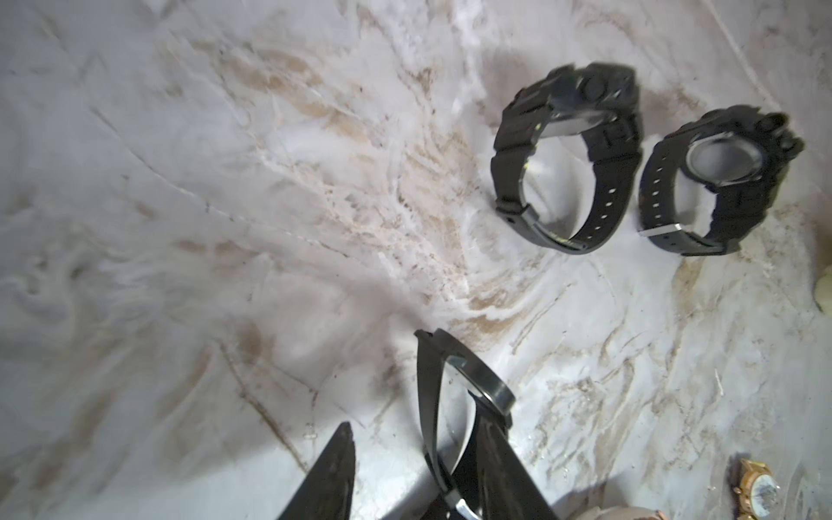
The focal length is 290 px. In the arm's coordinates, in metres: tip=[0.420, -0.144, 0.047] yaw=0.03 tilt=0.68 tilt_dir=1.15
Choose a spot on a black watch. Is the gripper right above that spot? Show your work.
Black watch: at (585, 102)
Where the gripper would land: (386, 405)
Gap right in the image ≈ 0.065 m
Gap up in the image ≈ 0.112 m
Image right, in the arm's axes = (cos(yaw), sin(yaw)) = (cos(0.03), sin(0.03)) = (1.000, 0.030)
Image up, in the arm's axes = (-sin(yaw), cos(yaw)) = (-0.030, 1.000)
Move = gap right × image right + gap up × image up = 0.065 × (1.000, 0.030) + 0.112 × (-0.030, 1.000) = (0.062, 0.114) m
Goal = tip + move = (0.420, -0.144) + (0.062, 0.114) = (0.482, -0.030) m
Distance to move = √(0.062² + 0.114²) = 0.130 m
Lined up (within 0.02 m)? 0.130 ≥ 0.02, so no
